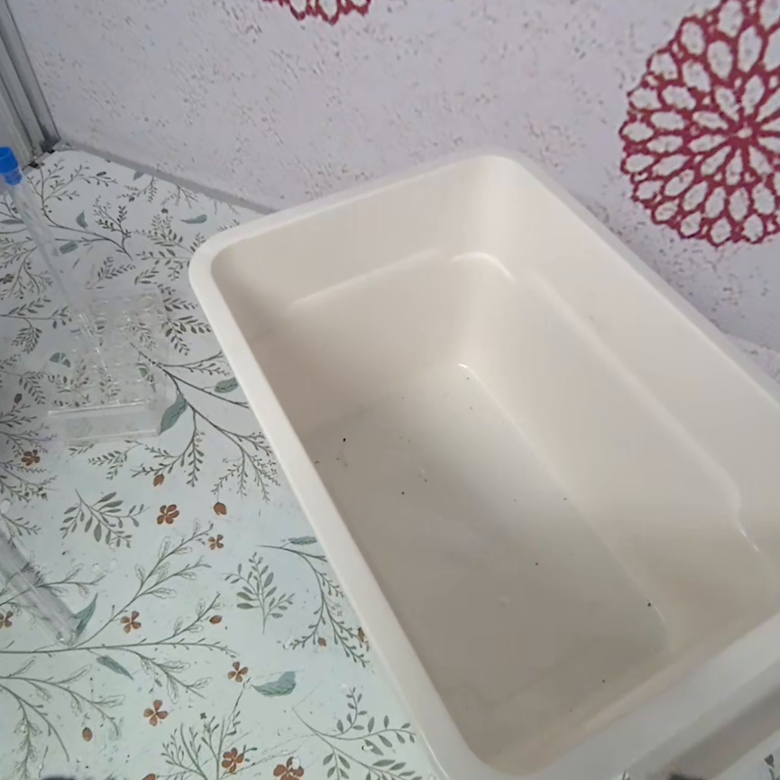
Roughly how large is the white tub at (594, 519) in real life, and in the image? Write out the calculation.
True span ≈ 35.2 cm
Edges: (429, 166), (733, 767)
Span in pixels = √((733 - 429)² + (767 - 166)²) = 674 px
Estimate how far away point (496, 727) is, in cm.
37.7
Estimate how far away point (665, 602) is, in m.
0.414
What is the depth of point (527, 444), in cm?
48.6
